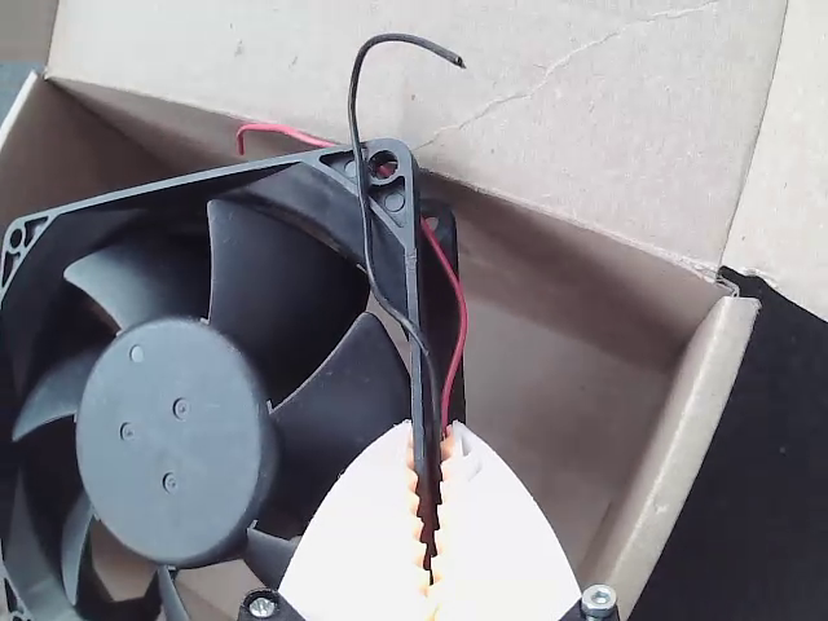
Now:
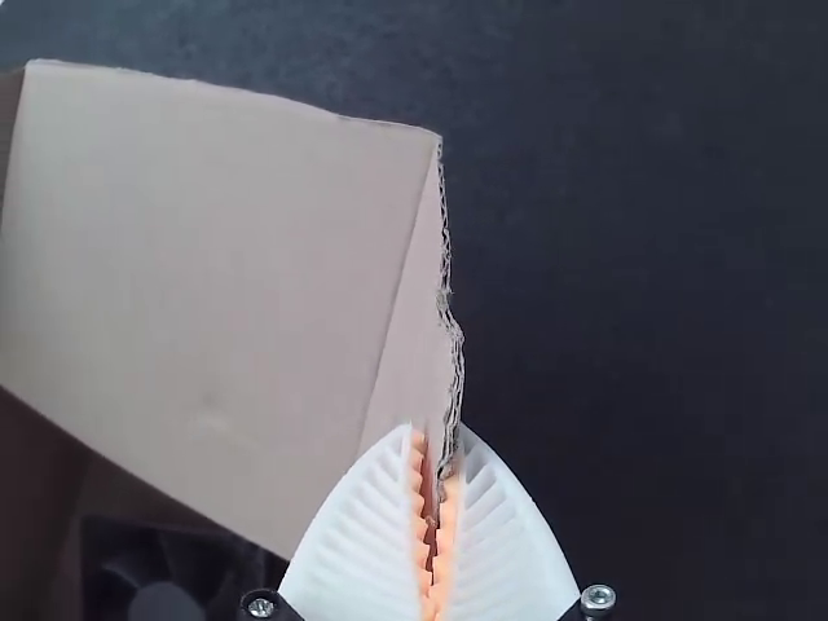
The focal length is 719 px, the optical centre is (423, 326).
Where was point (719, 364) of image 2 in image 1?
out of view
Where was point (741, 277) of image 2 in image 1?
out of view
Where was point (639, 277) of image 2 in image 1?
out of view
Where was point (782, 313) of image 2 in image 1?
out of view
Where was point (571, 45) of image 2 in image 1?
out of view
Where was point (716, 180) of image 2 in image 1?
out of view
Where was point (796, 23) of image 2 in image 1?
out of view
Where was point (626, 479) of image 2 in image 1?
out of view
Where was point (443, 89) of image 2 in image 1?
out of view
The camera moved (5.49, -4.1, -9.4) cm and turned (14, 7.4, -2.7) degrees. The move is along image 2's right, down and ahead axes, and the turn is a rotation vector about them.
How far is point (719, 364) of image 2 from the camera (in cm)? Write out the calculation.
Match in image 1: out of view, so can't triangulate
Depth ≈ 28.7 cm
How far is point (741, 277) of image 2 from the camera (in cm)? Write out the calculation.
Match in image 1: out of view, so can't triangulate
Depth ≈ 29.8 cm
